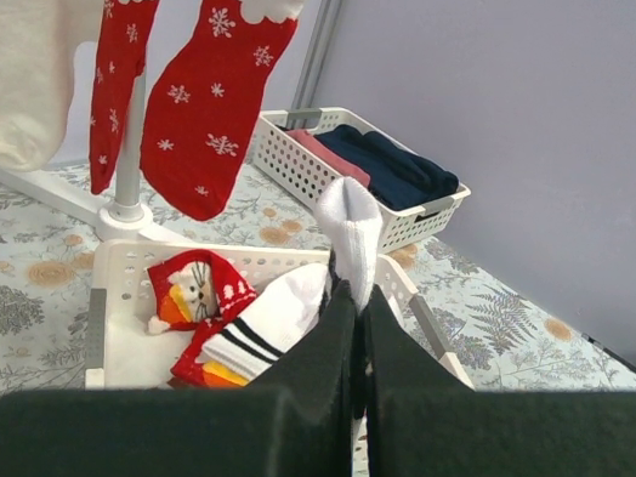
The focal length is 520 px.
[INFO] more remote of the spot at (107, 5) and the spot at (317, 380): the spot at (107, 5)
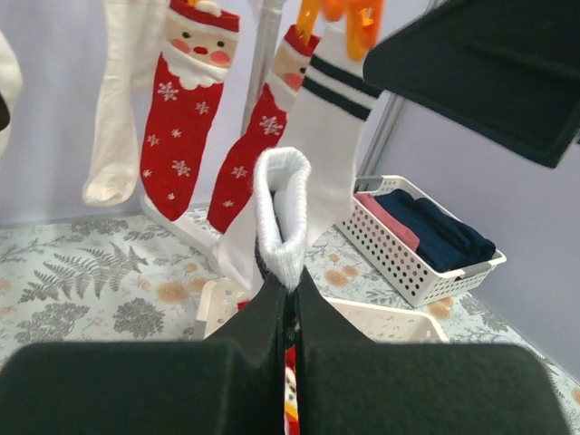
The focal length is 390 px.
[INFO] more remote of the spot at (43, 53) and the spot at (344, 230): the spot at (344, 230)
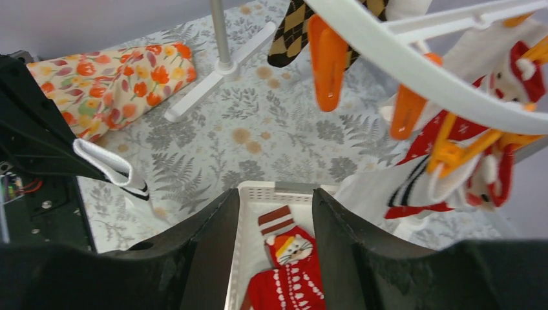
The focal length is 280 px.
[INFO] more remote of the spot at (96, 163) and the spot at (160, 35): the spot at (160, 35)
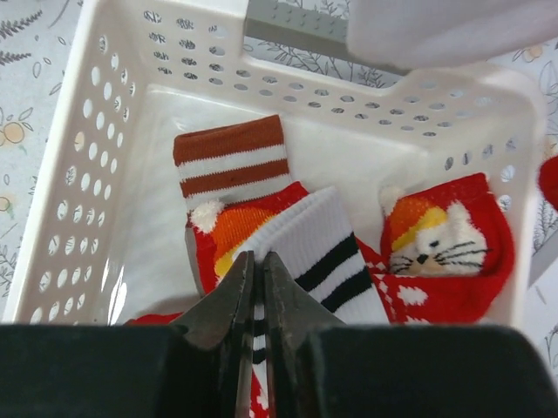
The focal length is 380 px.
[INFO] more remote of the spot at (111, 116) and the spot at (27, 359): the spot at (111, 116)
